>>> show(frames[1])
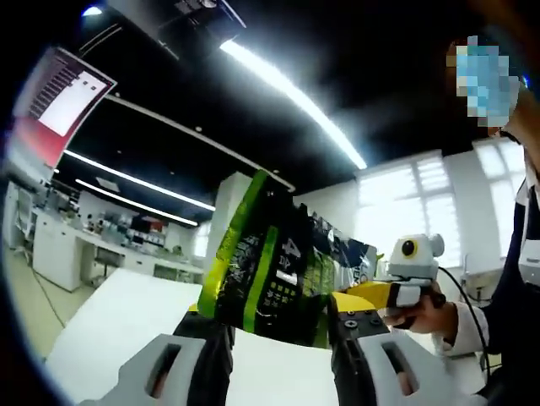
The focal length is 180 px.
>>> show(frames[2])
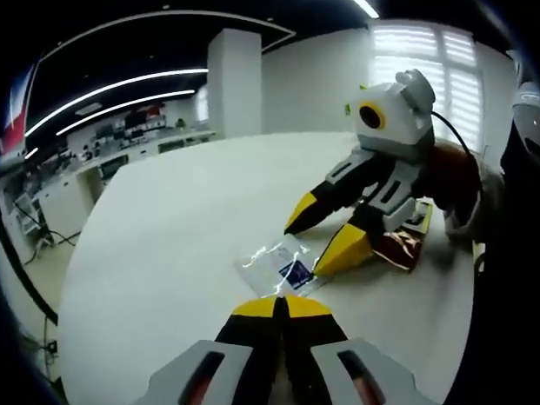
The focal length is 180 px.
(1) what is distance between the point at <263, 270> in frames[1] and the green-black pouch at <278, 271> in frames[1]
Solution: About 1 cm
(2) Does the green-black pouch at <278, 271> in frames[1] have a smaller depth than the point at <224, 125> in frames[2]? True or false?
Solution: True
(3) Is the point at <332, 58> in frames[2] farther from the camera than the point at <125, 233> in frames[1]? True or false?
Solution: False
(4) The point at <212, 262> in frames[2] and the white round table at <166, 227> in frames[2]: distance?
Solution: About 10 cm
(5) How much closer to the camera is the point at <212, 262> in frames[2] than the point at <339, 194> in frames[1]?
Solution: 294 cm
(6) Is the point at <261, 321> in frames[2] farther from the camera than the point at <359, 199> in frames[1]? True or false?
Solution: False
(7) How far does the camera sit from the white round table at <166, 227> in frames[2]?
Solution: About 21 cm
